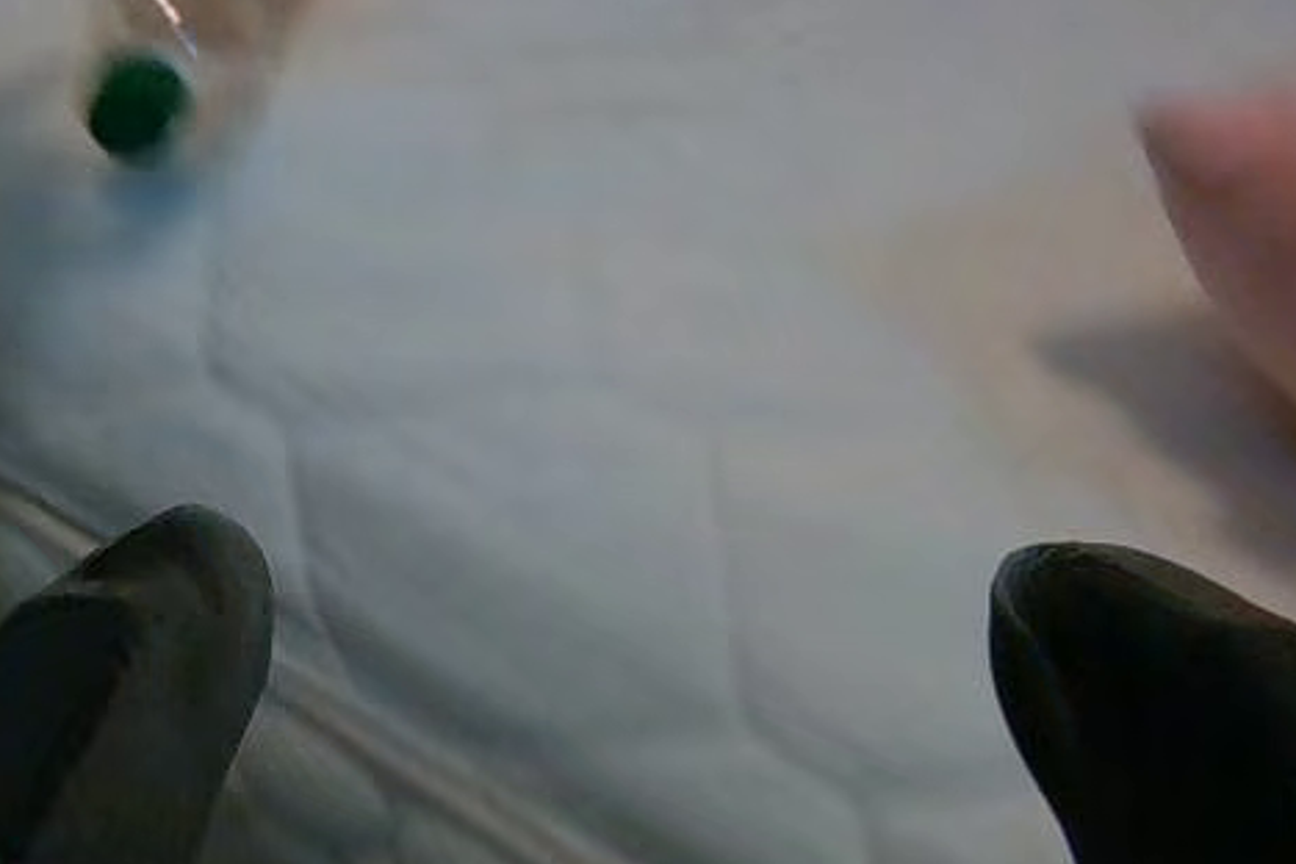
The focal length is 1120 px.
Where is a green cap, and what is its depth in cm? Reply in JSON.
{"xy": [139, 98], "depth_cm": 36.5}
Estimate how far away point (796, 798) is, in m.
0.297
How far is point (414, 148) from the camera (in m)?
0.394
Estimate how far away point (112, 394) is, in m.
0.369
